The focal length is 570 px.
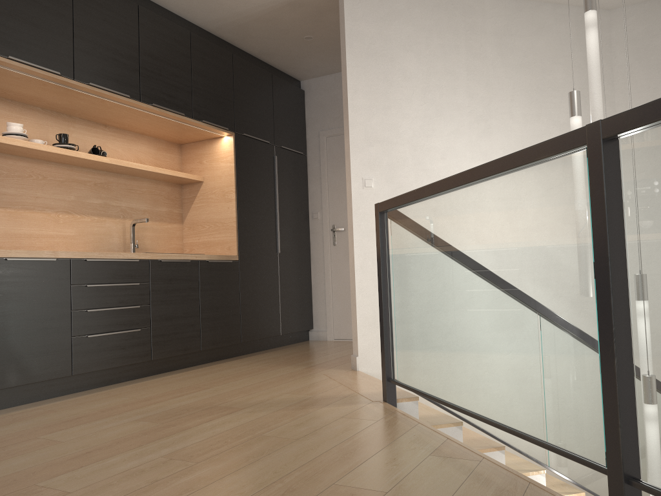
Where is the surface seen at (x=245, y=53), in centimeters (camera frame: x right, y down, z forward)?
(-77, -175, 517)

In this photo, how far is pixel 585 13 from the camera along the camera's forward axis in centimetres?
295

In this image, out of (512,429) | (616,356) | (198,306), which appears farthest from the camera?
(198,306)

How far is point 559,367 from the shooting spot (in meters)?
1.64

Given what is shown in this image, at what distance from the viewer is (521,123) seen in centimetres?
432

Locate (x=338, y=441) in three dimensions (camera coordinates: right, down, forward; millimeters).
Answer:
(31, 747, 2211)

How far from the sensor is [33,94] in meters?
3.67

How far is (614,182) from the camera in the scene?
4.70 ft

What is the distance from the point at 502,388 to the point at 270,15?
142 inches

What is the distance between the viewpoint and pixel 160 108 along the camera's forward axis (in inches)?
163

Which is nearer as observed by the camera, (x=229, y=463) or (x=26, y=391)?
(x=229, y=463)

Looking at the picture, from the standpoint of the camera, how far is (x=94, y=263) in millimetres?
3555

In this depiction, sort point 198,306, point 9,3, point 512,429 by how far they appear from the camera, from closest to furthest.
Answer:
point 512,429 → point 9,3 → point 198,306

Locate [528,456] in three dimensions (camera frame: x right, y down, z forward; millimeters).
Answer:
(1066, 1118, 3075)

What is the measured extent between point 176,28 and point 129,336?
7.61ft

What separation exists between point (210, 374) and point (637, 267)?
10.2 feet

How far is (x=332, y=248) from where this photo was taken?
227 inches

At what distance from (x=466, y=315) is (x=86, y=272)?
242 centimetres

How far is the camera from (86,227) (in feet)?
13.8

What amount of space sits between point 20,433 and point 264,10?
334cm

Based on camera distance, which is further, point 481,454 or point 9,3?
point 9,3

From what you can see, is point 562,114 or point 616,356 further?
point 562,114

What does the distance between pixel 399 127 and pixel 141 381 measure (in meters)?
2.46
